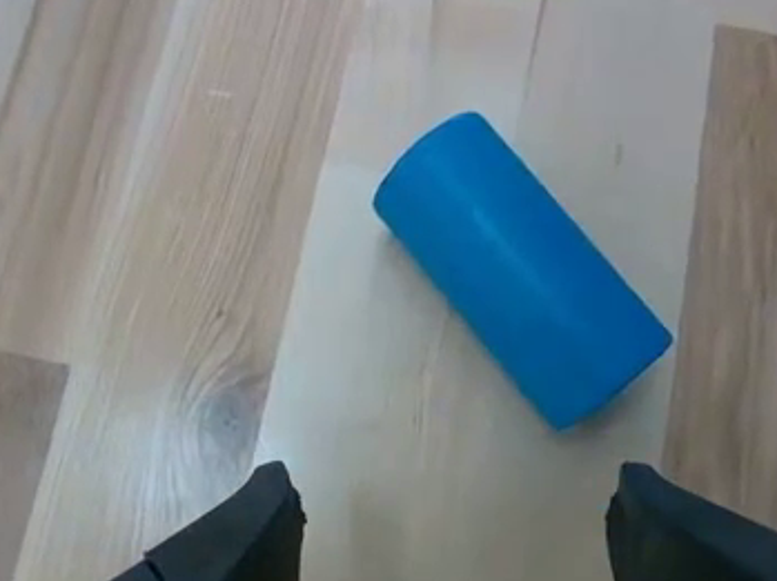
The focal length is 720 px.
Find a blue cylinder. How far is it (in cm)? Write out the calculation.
Position in the image: (524, 268)
Edges: (410, 148), (620, 390)
Size in the image = sqrt((620 - 410)**2 + (390 - 148)**2) = 320 px
True size ~ 6.1 cm
Distance from the camera = focal length * true size / size in the image = 720 * 6.1 / 320 = 13.7 cm
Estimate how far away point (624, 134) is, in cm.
17.1
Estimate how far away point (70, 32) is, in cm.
17.2
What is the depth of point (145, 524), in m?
0.151
